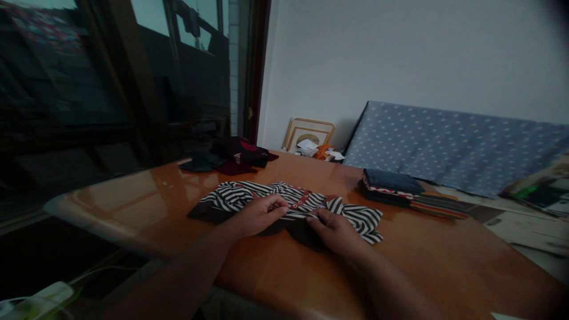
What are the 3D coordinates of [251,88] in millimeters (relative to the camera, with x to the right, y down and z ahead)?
(-299, -864, 1217)

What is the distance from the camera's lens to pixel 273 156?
82.6 centimetres

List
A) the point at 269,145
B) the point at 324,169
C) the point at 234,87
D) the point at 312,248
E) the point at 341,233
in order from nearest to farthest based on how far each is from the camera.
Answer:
1. the point at 341,233
2. the point at 312,248
3. the point at 324,169
4. the point at 234,87
5. the point at 269,145

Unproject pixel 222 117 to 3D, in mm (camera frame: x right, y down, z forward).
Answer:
(-867, -849, 1950)

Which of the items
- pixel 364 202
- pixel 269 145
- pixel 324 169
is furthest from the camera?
pixel 269 145

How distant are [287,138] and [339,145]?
584 mm

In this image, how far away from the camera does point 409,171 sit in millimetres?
1300

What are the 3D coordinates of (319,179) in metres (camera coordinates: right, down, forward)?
(0.155, 0.093, 0.648)

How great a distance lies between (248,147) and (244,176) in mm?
184

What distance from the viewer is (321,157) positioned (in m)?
1.331

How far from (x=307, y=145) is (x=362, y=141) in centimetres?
51.4

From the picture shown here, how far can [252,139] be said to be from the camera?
1.500 m

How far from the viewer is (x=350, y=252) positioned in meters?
0.248

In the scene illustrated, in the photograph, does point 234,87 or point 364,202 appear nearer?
point 364,202

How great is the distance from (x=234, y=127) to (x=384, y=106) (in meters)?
1.381

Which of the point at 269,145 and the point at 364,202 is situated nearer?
the point at 364,202

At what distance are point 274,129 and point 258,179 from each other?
1.223 metres

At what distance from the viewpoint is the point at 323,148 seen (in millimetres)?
1445

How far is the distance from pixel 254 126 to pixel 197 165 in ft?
3.257

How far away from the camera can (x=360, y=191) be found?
601 millimetres

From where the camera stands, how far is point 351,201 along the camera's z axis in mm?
510

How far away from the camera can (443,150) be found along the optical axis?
3.773 feet
